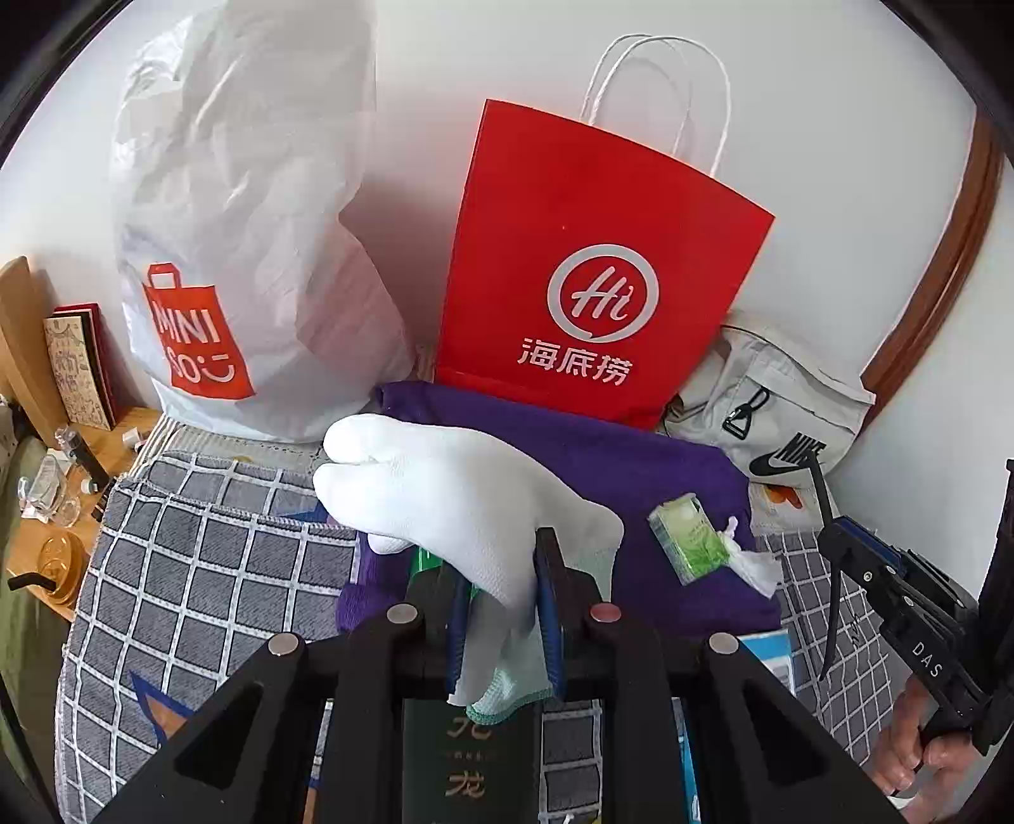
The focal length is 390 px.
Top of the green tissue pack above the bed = 0.031m
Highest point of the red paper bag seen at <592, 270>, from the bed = 0.258m
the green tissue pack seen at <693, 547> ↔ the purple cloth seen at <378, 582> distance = 0.252m
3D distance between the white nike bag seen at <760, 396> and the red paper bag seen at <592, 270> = 0.239m
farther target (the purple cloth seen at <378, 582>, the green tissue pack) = the green tissue pack
